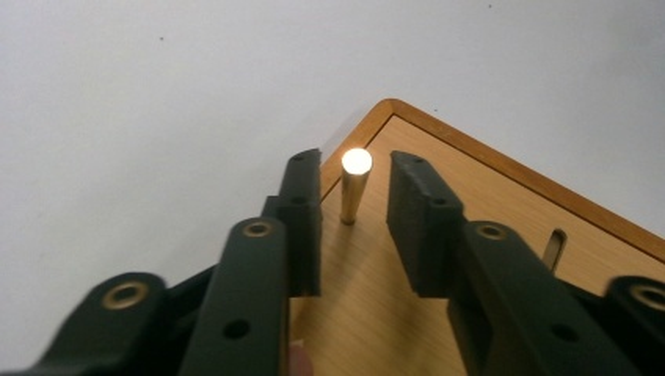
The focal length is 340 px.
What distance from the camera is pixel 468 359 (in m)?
0.069

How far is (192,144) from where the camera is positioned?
0.158 m

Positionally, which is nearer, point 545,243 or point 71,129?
point 545,243

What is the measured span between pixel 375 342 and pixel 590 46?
9.03 inches

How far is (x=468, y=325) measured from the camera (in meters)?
0.069

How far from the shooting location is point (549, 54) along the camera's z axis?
0.205 metres

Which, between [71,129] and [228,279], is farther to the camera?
[71,129]

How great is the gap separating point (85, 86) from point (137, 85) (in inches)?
1.00

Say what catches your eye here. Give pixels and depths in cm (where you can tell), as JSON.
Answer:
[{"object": "short brass peg", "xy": [350, 201], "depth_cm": 9.1}, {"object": "board", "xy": [471, 204]}]

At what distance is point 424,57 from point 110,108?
0.169 metres

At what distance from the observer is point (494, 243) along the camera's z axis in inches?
2.70

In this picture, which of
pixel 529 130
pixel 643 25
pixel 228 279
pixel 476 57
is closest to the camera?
pixel 228 279

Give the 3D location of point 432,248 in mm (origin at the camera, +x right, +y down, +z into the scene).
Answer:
(23, 14, 79)

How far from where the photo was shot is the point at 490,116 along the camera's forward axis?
177 millimetres

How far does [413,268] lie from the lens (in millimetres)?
84

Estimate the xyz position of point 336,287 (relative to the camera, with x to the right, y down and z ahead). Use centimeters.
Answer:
(0.1, 3.2, 10.9)

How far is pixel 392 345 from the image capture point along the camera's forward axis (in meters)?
0.101
